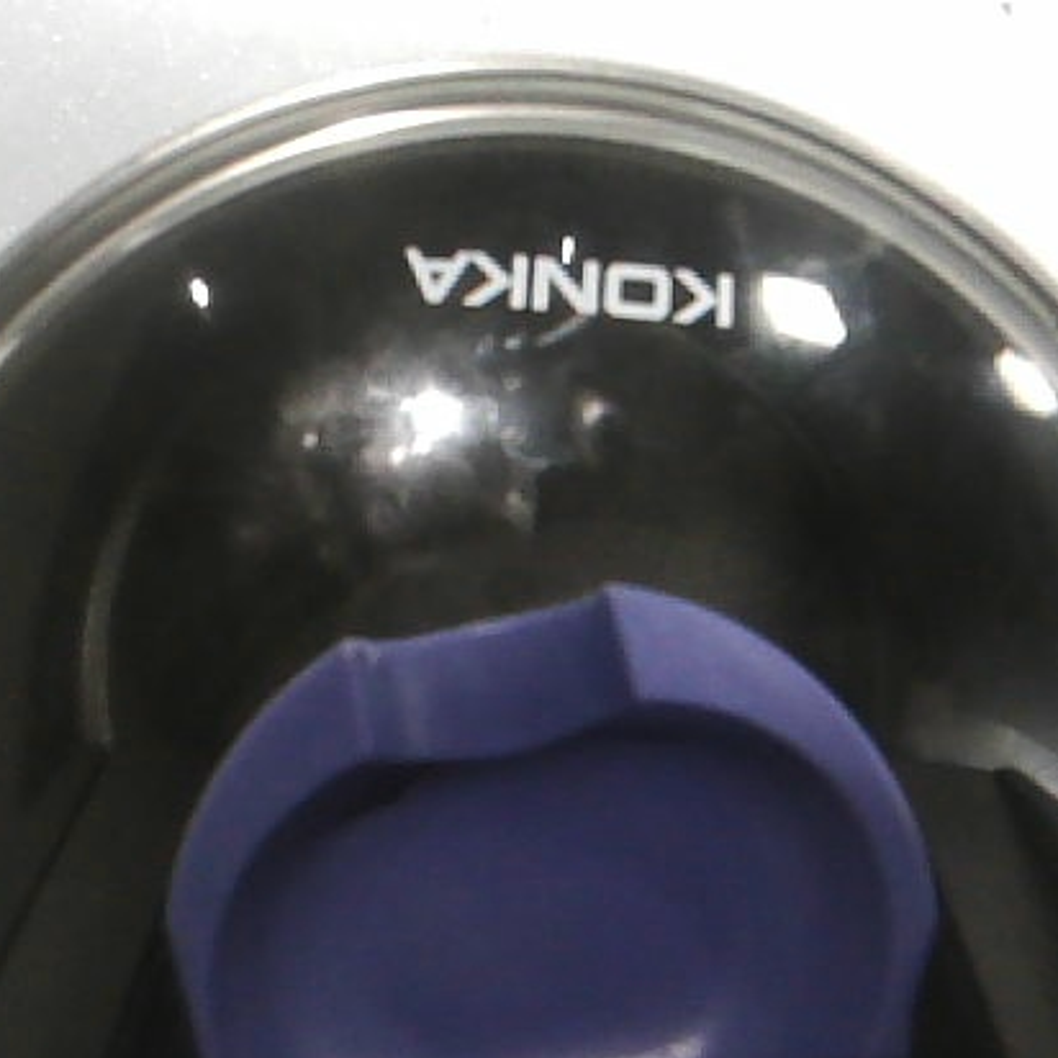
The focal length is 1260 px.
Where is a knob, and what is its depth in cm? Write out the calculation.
Pixel: (543, 874)
Edge pixels: (187, 1003), (926, 846)
Apparent size = sqrt((926 - 187)^2 + (1003 - 846)^2) = 755 px
Physical size ≈ 5.4 cm
Distance from the camera = focal length * physical size / apparent size = 1260 * 5.4 / 755 = 9.0 cm
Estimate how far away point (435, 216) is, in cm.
13.8
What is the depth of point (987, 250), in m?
0.149
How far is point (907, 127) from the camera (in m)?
0.237
